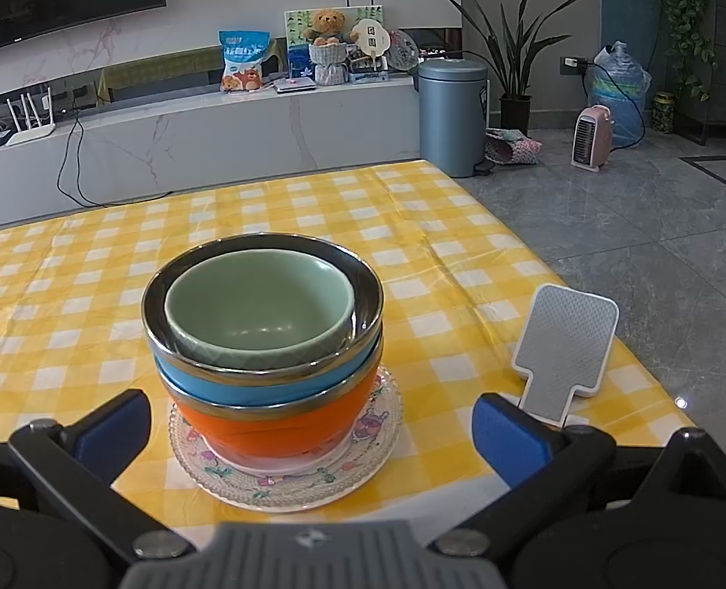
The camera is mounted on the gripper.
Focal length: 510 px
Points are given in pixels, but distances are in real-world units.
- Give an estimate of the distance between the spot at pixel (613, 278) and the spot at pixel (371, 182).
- About 828 millimetres.
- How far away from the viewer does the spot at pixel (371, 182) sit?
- About 695 millimetres.
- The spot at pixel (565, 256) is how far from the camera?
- About 1315 millimetres.
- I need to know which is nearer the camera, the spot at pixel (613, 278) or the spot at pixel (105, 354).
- The spot at pixel (105, 354).
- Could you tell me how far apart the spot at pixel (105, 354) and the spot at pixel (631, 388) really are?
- About 424 millimetres.
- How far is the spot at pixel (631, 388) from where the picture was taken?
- About 346 millimetres.
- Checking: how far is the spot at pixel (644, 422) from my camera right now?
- About 317 millimetres.
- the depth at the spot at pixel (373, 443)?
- About 302 millimetres.
